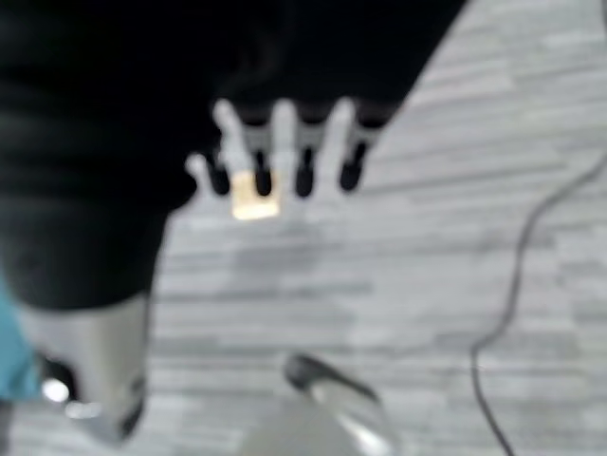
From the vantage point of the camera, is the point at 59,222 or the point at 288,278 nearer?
the point at 59,222

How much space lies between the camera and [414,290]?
0.58 meters

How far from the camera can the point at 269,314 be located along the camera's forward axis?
0.64 metres

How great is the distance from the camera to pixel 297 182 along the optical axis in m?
0.16

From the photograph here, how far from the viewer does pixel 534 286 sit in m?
0.53

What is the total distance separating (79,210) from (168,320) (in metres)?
0.70

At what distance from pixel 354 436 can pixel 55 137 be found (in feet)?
1.12

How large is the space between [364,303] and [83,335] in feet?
1.83

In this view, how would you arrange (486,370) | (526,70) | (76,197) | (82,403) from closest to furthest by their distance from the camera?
1. (76,197)
2. (82,403)
3. (486,370)
4. (526,70)

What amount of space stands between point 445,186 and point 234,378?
58.4cm

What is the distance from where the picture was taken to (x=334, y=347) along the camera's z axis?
58.8cm

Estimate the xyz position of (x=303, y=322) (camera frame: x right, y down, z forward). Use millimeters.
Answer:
(30, 164, 614)

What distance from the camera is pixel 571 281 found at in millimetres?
518

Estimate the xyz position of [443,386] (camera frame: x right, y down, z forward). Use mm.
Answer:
(272, 253, 529)

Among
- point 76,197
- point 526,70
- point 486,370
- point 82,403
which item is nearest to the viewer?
point 76,197

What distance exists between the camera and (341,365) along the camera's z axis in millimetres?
575

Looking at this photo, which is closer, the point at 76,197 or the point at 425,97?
the point at 76,197

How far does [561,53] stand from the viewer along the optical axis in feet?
2.04

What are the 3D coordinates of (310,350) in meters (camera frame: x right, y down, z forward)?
(0.043, 0.214, 0.596)

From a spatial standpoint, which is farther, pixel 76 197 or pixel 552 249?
pixel 552 249

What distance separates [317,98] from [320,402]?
1.009 feet

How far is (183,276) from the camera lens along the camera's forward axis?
28.54 inches

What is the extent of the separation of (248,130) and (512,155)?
0.67 metres
